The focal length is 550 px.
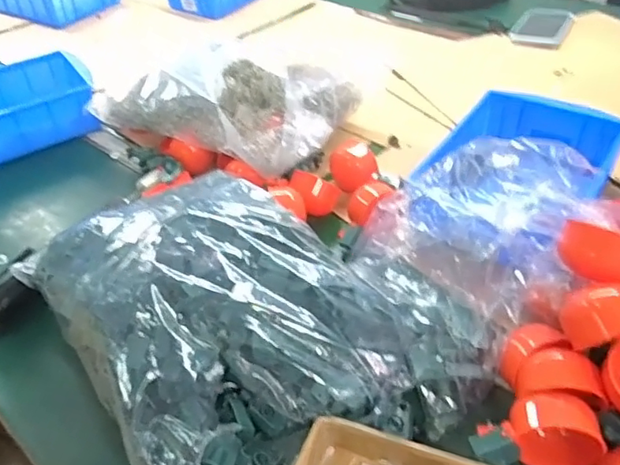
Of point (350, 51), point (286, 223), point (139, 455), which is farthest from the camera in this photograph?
point (350, 51)

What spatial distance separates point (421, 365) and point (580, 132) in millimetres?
403

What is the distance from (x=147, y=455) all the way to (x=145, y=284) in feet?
0.45

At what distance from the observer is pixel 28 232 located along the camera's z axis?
0.68 meters

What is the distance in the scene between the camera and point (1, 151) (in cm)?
77.2

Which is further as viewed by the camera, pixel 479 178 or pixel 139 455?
pixel 479 178

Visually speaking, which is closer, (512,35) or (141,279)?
(141,279)

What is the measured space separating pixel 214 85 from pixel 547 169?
0.44 m

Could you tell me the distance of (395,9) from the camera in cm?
114.9

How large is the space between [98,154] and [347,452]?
0.55 m

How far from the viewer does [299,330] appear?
463mm

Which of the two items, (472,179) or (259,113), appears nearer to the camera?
(472,179)

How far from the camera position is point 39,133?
2.583 feet

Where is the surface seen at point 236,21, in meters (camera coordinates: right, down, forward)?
(-0.165, -0.472, 1.211)

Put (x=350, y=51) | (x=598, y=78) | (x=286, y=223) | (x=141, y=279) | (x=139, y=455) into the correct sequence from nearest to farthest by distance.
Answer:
1. (x=139, y=455)
2. (x=141, y=279)
3. (x=286, y=223)
4. (x=598, y=78)
5. (x=350, y=51)

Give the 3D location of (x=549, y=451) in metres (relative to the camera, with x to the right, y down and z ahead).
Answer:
(0.182, 0.166, 0.436)

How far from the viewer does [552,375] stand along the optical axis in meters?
0.44

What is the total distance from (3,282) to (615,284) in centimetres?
56.1

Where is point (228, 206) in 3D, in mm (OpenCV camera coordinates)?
(-78, -25, 523)

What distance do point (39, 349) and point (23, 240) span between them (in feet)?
0.64

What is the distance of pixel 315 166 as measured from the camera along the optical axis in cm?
75.6

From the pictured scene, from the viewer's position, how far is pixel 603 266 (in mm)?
445

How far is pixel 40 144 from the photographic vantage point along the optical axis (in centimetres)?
79.7
